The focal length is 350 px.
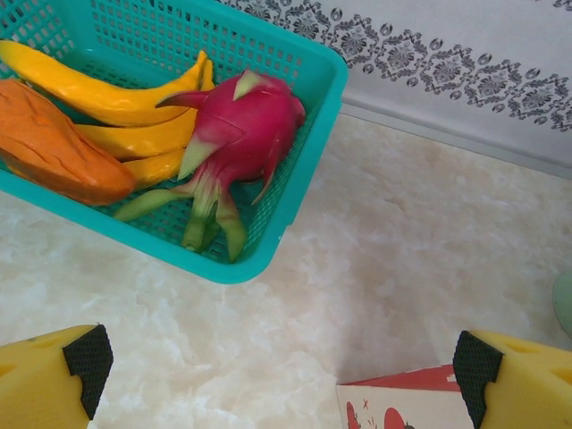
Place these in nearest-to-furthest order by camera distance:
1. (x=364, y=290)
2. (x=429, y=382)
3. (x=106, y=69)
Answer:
(x=429, y=382) → (x=364, y=290) → (x=106, y=69)

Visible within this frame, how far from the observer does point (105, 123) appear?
0.366m

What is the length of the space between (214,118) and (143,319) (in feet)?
0.629

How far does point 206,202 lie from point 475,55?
0.349 m

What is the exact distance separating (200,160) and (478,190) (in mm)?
353

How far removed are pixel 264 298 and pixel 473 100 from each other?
14.50 inches

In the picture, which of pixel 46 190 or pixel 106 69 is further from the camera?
pixel 106 69

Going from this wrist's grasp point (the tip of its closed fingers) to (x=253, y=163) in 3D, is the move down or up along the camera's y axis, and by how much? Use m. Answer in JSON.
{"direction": "up", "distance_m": 0.085}

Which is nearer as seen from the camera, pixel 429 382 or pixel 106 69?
pixel 429 382

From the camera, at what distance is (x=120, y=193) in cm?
30.3

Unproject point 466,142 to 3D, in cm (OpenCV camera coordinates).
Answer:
(25.9, -10.4, 48.3)

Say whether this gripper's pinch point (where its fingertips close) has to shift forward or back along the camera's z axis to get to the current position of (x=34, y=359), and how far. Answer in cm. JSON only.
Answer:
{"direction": "back", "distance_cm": 2.2}

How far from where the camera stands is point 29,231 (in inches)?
13.20

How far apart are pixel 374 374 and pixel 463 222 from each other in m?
0.213

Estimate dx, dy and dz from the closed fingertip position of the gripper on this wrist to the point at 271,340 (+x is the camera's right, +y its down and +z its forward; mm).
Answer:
(-9, 80, 234)

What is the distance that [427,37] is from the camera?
395 millimetres

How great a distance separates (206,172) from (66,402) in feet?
0.862

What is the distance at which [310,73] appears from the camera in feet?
1.205

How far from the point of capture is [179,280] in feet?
1.110

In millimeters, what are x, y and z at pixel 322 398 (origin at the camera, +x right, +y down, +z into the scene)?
(38, 162, 313)

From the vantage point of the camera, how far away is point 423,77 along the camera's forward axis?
0.439 m

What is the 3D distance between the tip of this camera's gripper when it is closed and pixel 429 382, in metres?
0.157

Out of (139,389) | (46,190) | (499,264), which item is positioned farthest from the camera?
(499,264)

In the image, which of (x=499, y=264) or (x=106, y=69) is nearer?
(x=499, y=264)

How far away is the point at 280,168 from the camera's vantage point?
1.116 ft

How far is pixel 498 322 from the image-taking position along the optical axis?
1.217 feet

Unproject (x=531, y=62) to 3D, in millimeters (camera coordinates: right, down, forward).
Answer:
(285, -176, 394)
